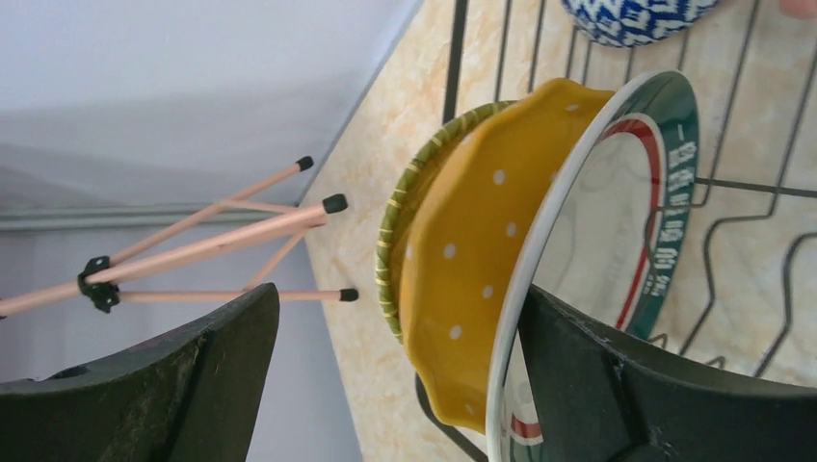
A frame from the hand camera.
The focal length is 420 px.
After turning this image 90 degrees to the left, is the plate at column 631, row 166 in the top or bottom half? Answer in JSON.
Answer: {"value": "top"}
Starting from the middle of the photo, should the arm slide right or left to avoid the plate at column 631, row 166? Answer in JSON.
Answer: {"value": "left"}
